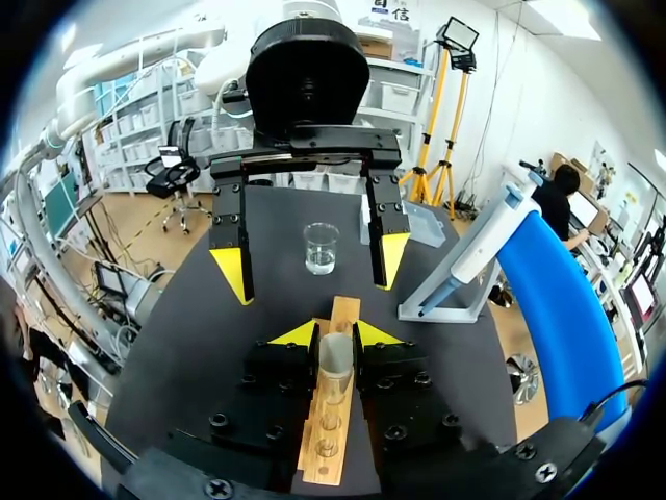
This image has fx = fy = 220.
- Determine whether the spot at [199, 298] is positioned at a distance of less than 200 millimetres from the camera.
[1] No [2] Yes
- [1] No
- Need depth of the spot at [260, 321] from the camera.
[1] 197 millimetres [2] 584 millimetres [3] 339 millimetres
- [3] 339 millimetres
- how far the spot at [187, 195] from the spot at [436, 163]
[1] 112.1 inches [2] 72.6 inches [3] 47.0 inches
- [1] 112.1 inches
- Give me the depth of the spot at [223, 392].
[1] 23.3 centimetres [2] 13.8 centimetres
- [1] 23.3 centimetres
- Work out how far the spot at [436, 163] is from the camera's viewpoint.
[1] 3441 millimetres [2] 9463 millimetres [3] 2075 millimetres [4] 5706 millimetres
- [3] 2075 millimetres
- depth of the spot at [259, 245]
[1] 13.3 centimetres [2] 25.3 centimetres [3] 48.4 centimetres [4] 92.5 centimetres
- [3] 48.4 centimetres
